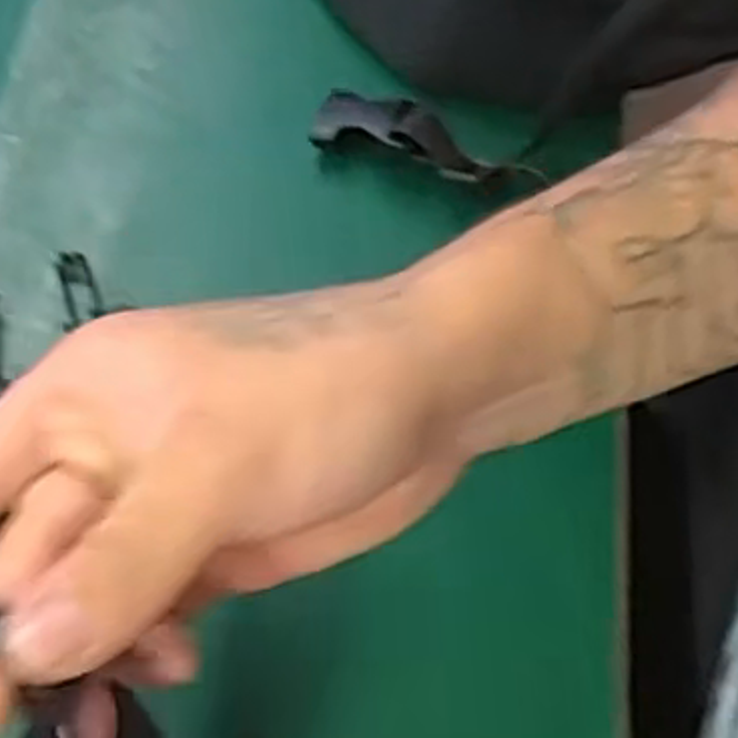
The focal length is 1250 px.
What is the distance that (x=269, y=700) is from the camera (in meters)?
0.394

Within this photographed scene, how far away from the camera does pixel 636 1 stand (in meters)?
0.449

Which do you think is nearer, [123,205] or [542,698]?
[542,698]

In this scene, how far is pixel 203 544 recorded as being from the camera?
0.915ft

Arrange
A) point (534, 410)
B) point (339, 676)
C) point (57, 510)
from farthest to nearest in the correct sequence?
point (339, 676), point (534, 410), point (57, 510)

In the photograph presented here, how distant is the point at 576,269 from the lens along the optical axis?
1.053 ft

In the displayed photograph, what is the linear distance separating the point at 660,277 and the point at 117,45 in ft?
0.871

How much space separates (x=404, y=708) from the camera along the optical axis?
1.310 feet

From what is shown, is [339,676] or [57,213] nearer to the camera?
[339,676]

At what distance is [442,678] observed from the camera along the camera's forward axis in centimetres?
40.1

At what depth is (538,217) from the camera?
32.8cm

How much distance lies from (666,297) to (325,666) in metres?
0.157

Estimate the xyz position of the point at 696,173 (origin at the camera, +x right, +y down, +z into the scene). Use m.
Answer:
(0.090, -0.054, 0.345)

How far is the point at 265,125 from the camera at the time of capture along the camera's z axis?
484 mm

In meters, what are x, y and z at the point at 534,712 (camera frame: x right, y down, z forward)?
(0.050, 0.103, 0.400)

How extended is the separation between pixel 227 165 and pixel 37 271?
83mm

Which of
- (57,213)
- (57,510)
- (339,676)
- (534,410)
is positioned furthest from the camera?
(57,213)

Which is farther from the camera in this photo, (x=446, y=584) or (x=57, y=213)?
(x=57, y=213)

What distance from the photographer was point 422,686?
40.1 cm

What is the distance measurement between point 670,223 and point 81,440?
16.3 cm

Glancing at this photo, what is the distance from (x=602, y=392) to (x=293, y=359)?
9.6cm

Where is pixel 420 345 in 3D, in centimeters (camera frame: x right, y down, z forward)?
(1.2, -0.6, 29.8)

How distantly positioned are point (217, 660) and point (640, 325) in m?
0.165
